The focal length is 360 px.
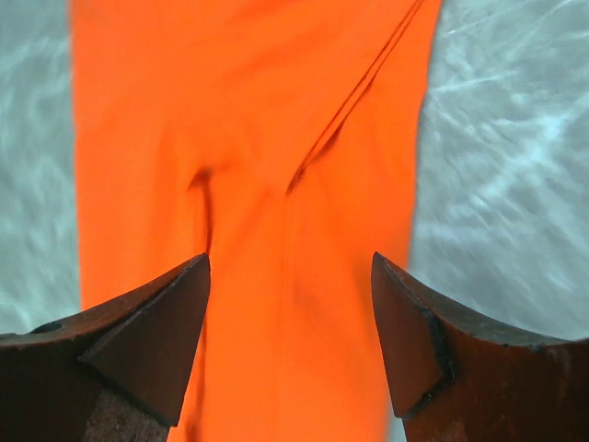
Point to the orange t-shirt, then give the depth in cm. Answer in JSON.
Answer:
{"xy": [248, 138], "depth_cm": 23.0}

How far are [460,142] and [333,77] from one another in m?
0.082

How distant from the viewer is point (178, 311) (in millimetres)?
111

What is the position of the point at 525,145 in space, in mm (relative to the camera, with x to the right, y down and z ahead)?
(124, -41, 198)

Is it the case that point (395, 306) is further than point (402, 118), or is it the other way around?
point (402, 118)

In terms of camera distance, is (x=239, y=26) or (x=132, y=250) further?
(x=132, y=250)

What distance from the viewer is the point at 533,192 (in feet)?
0.662

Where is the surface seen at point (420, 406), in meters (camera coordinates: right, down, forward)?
(0.028, 0.045, 0.086)

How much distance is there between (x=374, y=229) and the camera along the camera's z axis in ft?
0.729

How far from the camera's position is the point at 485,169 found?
20.5cm

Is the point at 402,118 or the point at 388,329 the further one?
the point at 402,118

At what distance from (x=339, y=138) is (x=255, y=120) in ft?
0.177

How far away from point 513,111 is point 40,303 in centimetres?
37.7

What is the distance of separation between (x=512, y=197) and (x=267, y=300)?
0.165 m

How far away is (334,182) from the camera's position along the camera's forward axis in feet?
0.730

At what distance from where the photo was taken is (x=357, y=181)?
0.219 meters

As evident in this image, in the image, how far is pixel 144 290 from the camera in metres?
0.104

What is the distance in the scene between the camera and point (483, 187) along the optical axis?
0.680 ft
